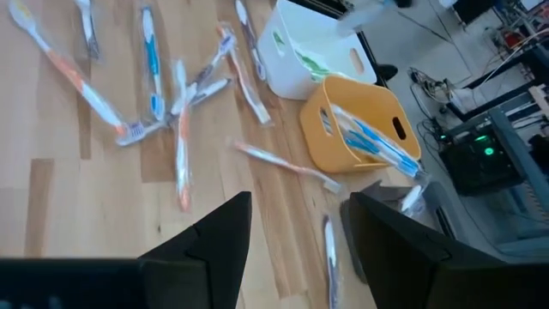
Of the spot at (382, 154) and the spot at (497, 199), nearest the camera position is the spot at (382, 154).
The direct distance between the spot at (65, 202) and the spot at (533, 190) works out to 3.10m.
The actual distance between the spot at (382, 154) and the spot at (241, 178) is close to 0.24m.
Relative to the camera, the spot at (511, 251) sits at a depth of 2.55m.
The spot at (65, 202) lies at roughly 0.24m from the camera.
